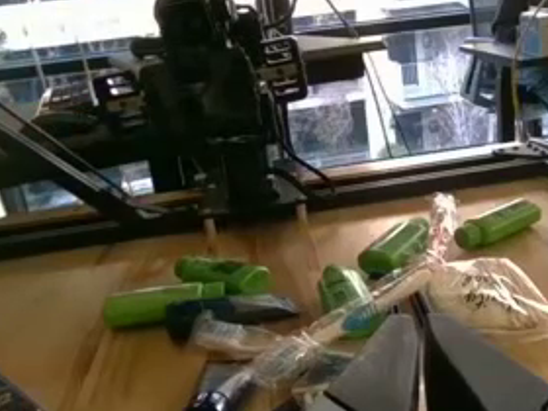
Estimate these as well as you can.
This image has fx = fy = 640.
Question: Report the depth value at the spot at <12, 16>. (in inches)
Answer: about 141.4 inches

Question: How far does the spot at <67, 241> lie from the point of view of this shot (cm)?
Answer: about 76.5 centimetres

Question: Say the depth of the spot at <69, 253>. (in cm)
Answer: about 75.0 centimetres

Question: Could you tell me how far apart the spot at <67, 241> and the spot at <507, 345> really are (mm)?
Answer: about 527 millimetres

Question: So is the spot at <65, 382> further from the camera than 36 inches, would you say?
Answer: no

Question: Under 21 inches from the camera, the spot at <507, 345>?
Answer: yes

